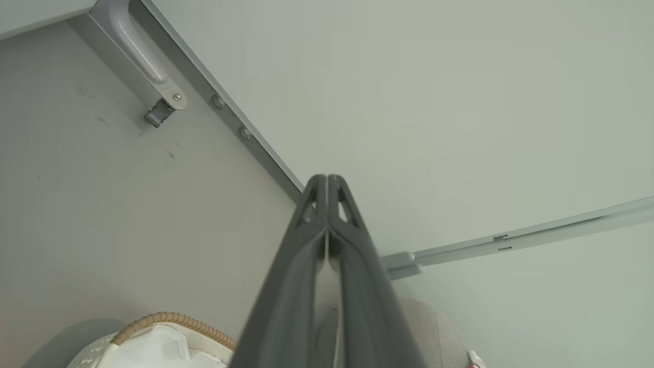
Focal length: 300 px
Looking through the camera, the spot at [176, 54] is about 637 mm away.
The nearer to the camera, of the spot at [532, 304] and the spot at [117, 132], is the spot at [117, 132].
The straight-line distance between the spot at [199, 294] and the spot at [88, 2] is 518 mm.
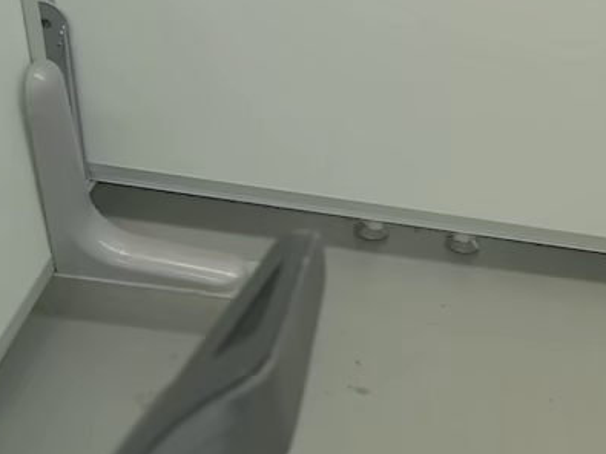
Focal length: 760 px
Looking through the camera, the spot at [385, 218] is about 755 mm away.
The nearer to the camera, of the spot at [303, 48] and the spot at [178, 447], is the spot at [178, 447].
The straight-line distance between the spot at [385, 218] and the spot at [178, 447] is 685 mm.
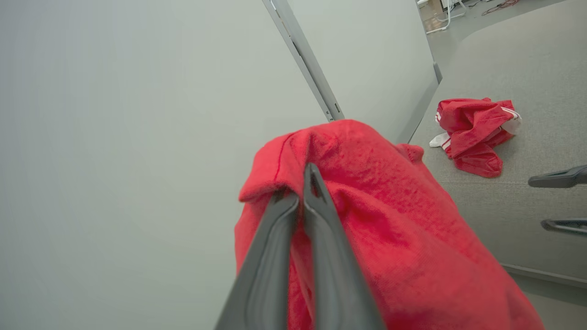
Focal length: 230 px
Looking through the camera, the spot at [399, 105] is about 1042 mm away.
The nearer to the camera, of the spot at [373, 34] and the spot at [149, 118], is the spot at [149, 118].
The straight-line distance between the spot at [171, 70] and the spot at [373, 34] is 822 mm.
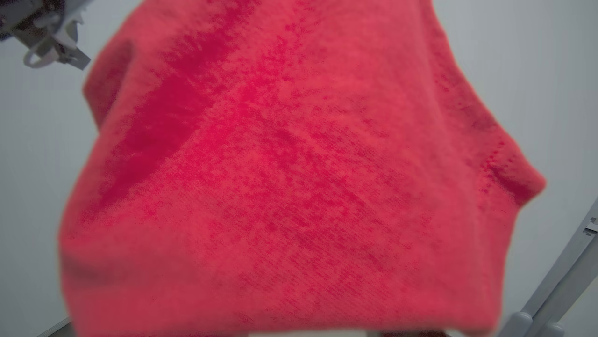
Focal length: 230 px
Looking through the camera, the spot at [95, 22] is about 392 mm away.
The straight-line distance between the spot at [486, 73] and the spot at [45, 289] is 985 mm.
